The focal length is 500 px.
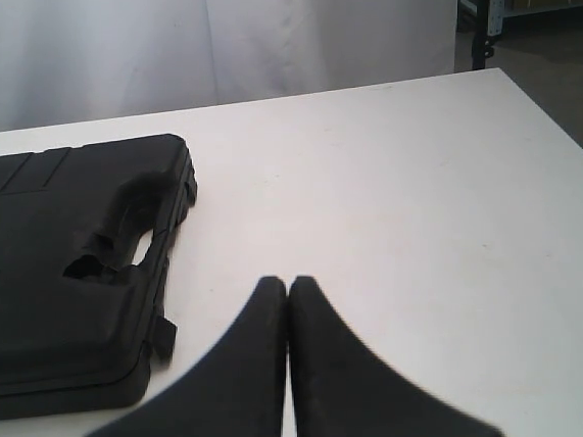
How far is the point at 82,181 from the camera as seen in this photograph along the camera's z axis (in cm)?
44.7

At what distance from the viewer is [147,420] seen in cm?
6.1

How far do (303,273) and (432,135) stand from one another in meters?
0.261

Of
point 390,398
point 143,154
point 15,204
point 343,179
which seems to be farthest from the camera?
point 343,179

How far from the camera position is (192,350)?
353mm

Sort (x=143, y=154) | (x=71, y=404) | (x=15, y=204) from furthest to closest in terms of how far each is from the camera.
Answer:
(x=143, y=154) → (x=15, y=204) → (x=71, y=404)

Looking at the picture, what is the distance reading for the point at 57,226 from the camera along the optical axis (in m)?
0.389

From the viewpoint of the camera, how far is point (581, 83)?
2.725 metres

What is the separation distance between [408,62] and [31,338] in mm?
810

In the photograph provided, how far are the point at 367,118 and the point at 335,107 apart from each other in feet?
0.192

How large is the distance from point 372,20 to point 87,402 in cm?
78.0

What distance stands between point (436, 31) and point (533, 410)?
0.767 m

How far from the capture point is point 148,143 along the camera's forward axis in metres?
0.495

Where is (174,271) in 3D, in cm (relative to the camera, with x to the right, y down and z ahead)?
(-9.9, 4.4, 42.5)

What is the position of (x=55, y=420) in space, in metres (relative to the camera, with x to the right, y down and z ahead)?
(-0.148, 0.126, 0.320)

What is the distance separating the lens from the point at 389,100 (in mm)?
662

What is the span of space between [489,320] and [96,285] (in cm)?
26.2

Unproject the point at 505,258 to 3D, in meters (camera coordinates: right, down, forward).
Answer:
(0.164, 0.031, 0.394)

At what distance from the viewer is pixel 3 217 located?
40.9cm

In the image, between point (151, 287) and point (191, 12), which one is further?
point (191, 12)

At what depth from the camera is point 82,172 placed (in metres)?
0.460

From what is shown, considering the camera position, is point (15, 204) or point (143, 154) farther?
point (143, 154)
